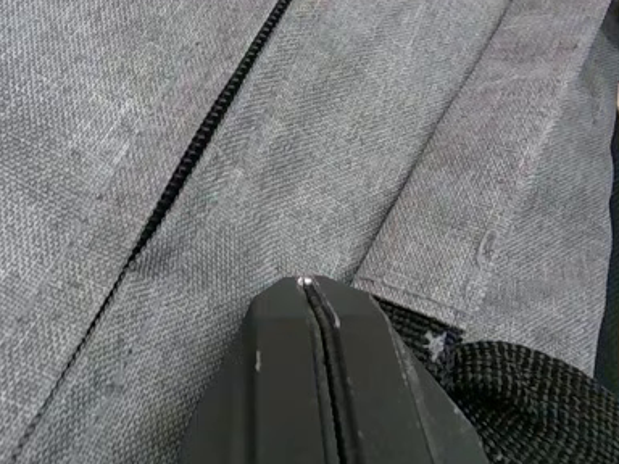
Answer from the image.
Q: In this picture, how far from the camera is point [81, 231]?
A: Approx. 0.086m
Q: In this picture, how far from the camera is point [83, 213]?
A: Approx. 0.087m
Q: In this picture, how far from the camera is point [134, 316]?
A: Approx. 0.087m
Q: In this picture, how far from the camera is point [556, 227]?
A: Approx. 0.124m
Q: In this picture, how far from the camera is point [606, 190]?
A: Approx. 0.140m
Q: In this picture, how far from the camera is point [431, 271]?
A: Approx. 0.100m
